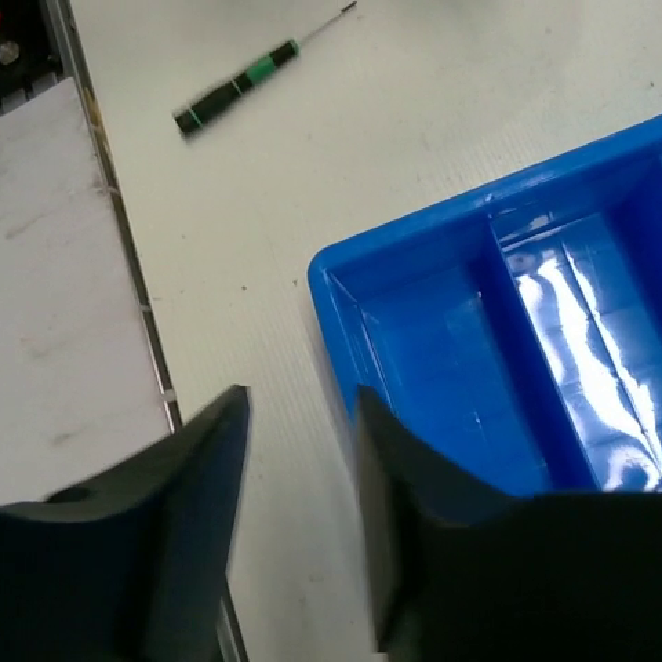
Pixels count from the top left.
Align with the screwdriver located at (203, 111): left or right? For the screwdriver located at (203, 111), it's left.
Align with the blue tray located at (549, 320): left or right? For the blue tray located at (549, 320), it's right.
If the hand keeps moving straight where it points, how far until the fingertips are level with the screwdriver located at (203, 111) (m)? About 0.280 m, forward only.
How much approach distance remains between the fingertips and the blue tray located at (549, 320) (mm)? Close to 119 mm.
